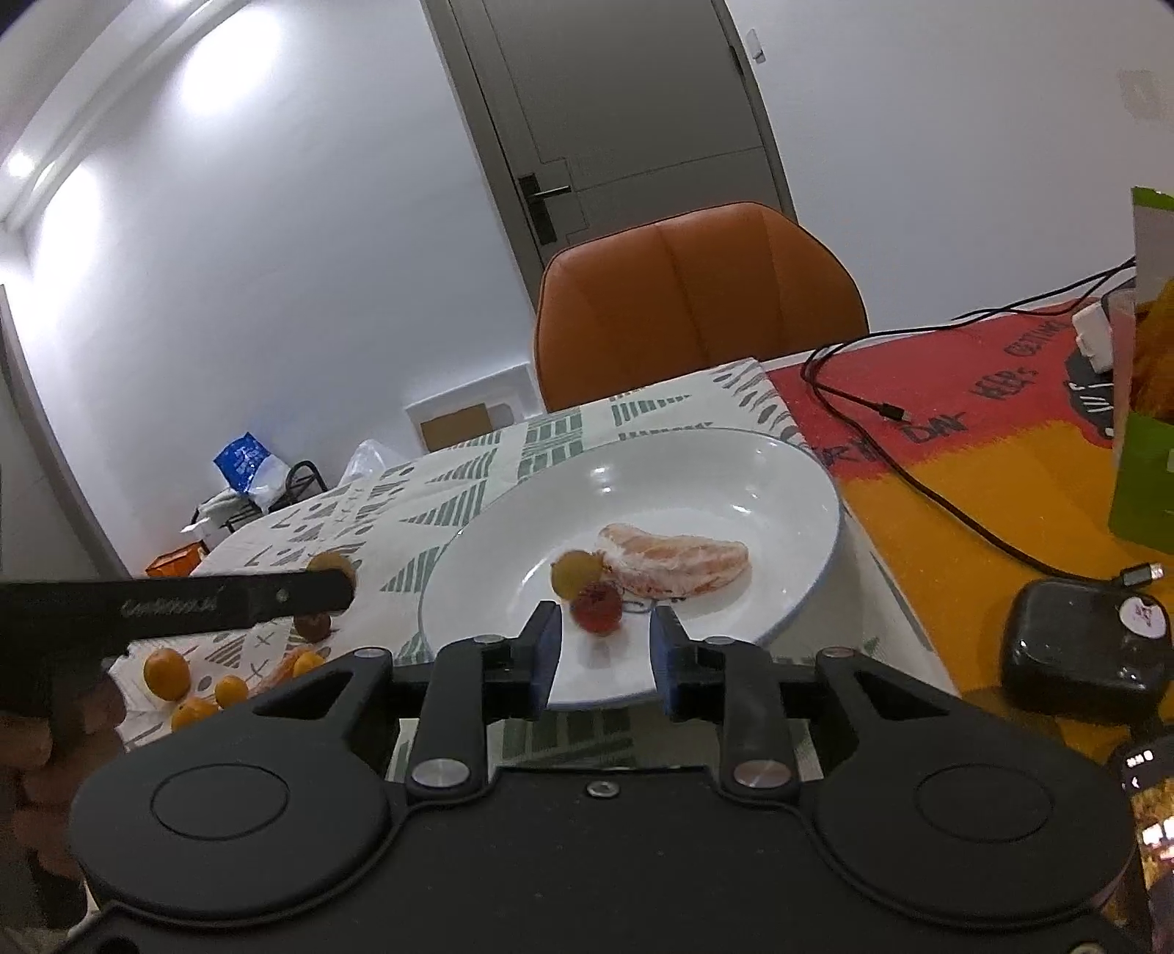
The true width of the red grape seen at <596, 607> is 24 mm.
The vector from the yellow fruit seen at <574, 573> to the red grape seen at <596, 607> has a length of 28 mm.
The red grape seen at <596, 607> lies at roughly 237 mm from the camera.
